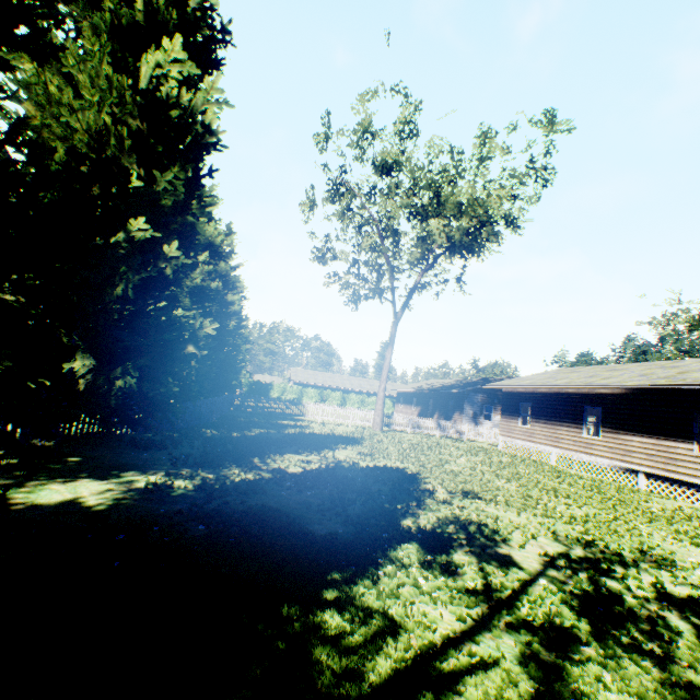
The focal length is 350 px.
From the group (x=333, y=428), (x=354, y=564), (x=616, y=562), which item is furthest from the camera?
(x=333, y=428)

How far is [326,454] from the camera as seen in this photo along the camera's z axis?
12.8 meters

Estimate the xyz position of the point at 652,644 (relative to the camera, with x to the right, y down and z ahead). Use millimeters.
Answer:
(3399, 3313, 3934)

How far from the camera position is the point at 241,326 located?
39.2m

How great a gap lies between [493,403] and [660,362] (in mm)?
15692

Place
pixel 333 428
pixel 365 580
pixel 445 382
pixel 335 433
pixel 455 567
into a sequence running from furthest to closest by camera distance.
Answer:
pixel 445 382 → pixel 333 428 → pixel 335 433 → pixel 455 567 → pixel 365 580

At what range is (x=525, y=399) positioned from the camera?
75.0ft

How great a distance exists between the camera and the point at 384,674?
2.81 m

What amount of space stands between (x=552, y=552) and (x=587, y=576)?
2.27ft

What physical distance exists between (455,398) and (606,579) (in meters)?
30.7

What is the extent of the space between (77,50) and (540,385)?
22.2 m

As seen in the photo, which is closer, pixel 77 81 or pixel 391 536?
pixel 391 536

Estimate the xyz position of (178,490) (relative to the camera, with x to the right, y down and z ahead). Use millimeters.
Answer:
(-3227, 2649, 6598)

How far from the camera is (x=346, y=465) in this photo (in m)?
11.3

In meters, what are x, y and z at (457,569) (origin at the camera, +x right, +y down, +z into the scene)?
(1.50, 3.04, 4.86)

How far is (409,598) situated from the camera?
3.98m

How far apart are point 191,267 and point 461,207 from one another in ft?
66.7

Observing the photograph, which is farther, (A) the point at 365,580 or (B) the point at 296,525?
(B) the point at 296,525

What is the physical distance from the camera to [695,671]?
11.6 ft

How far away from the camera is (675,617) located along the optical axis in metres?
4.68

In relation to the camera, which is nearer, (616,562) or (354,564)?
(354,564)

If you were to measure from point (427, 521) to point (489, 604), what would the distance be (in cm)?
272

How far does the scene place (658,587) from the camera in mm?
5480
